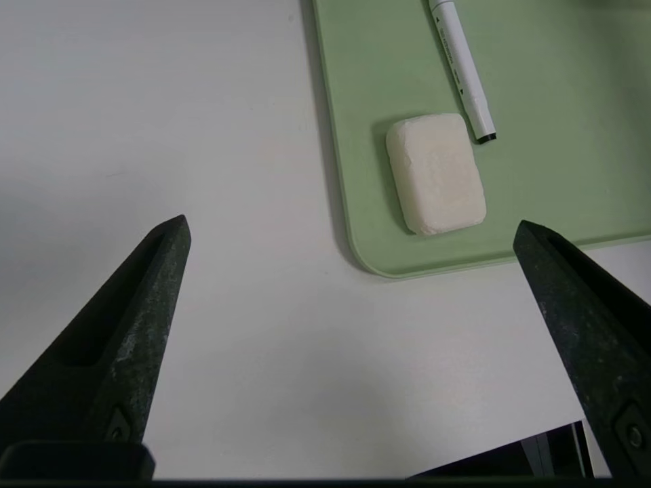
- How far is the spot at (x=414, y=77) away from the spot at (x=230, y=316) in centimetres? Reply in plain English.
- The distance from the spot at (x=414, y=77) to the spot at (x=230, y=316) is 23.4 centimetres.
- which one closer to camera, the spot at (x=506, y=228) or the spot at (x=230, y=316)? Reply in plain English.
- Of the spot at (x=506, y=228) and the spot at (x=230, y=316), the lower depth value goes to the spot at (x=230, y=316).
- Of the spot at (x=414, y=77) and the spot at (x=43, y=82), which lies nearer to the camera? Reply in plain English.
- Depth-wise, of the spot at (x=414, y=77) and the spot at (x=43, y=82), the nearer is the spot at (x=43, y=82).
- distance camera the spot at (x=438, y=113)
Measure in centimetres. Reply in plain English.
- The spot at (x=438, y=113) appears at a camera distance of 32.5 centimetres.
